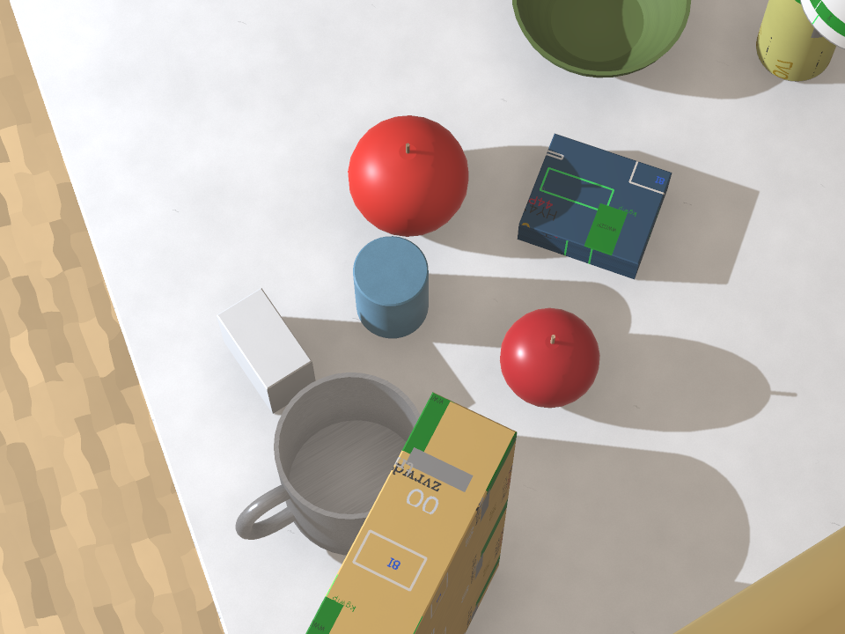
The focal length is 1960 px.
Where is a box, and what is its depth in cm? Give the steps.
Position in the image: (593, 206)
Endpoints: (534, 185), (653, 226)
Size in pixels = √((653 − 534)² + (226 − 185)²) = 126 px
Actual size ≈ 8.3 cm
Depth = focal length × actual size / size in pixels = 1960 × 8.3 / 126 = 129.1 cm
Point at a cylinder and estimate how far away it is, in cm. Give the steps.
Position in the image: (391, 286)
Endpoints: (355, 287), (428, 287)
Size in pixels = 428 − 355 = 73 px
Actual size ≈ 4.6 cm
Depth = focal length × actual size / size in pixels = 1960 × 4.6 / 73 = 123.5 cm
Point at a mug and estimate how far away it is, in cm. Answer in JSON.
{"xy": [333, 459], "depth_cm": 125.6}
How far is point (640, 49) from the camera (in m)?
1.36
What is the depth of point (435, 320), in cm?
129.4
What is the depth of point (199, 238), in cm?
131.5
